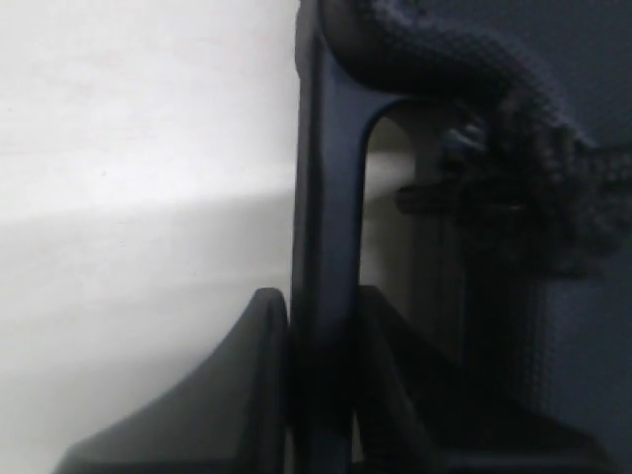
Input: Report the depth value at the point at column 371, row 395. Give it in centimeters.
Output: 8.3
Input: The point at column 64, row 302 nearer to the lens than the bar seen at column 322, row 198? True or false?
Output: false
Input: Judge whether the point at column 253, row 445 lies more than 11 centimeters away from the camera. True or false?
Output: false
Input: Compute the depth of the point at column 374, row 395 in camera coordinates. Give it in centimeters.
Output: 8.0
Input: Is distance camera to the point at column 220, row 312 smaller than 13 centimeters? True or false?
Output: false
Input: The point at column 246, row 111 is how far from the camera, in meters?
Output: 0.189
